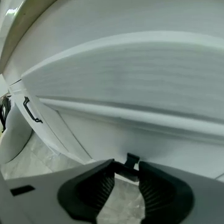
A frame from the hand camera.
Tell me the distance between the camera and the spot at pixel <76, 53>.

10.1 cm, roughly.

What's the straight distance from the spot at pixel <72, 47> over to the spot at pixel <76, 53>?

About 1.6 cm.

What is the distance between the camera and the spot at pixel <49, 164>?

Maybe 71.4 cm.

